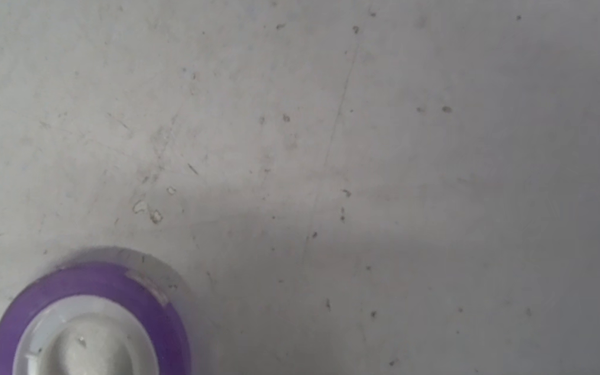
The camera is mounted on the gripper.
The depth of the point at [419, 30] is 0.116 metres.
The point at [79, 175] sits 0.101 metres from the camera.
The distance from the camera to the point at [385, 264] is 0.111 metres.
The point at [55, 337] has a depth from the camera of 0.098 metres.
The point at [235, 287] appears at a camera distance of 0.106 metres.
